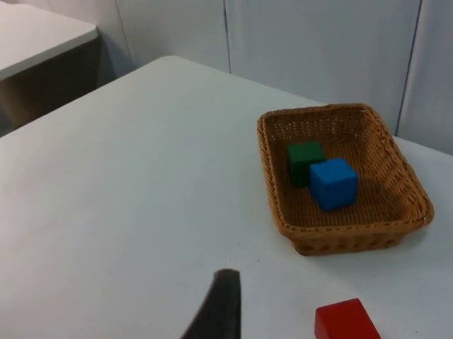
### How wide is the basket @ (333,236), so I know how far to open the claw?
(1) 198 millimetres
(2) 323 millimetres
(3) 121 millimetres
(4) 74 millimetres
(1)

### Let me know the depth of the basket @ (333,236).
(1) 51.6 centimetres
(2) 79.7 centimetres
(1)

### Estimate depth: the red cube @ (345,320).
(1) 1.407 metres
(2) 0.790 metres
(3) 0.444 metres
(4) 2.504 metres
(3)

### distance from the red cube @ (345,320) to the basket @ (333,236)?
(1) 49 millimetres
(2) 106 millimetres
(2)

